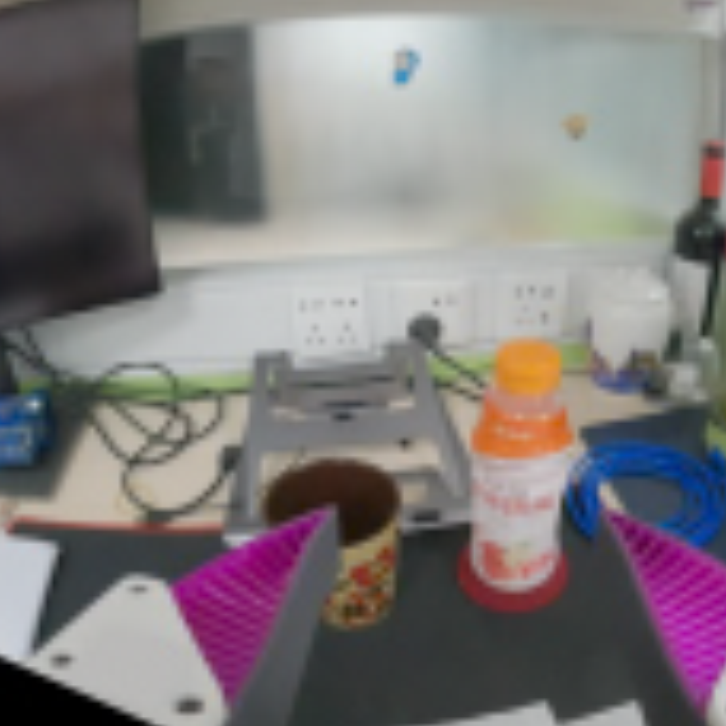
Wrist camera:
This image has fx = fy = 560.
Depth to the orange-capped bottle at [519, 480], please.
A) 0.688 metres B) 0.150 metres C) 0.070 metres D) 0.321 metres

D) 0.321 metres

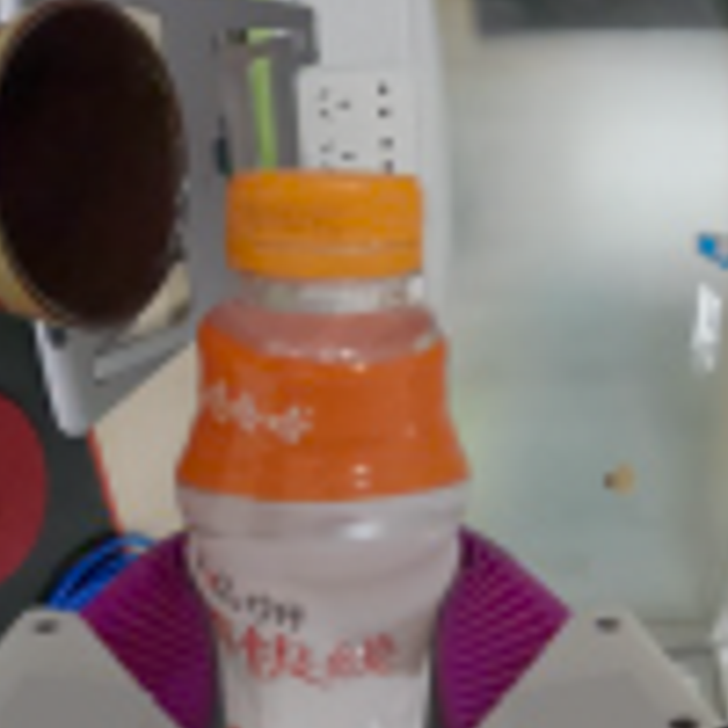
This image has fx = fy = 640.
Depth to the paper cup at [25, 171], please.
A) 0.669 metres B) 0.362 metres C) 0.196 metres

C) 0.196 metres

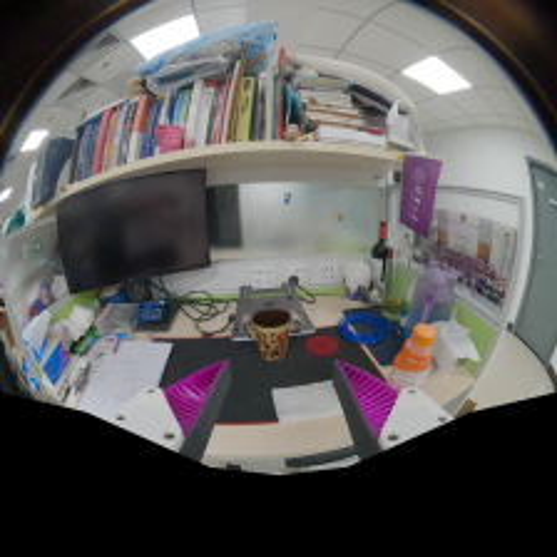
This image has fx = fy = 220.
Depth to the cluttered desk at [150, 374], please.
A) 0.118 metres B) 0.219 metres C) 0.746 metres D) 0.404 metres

D) 0.404 metres

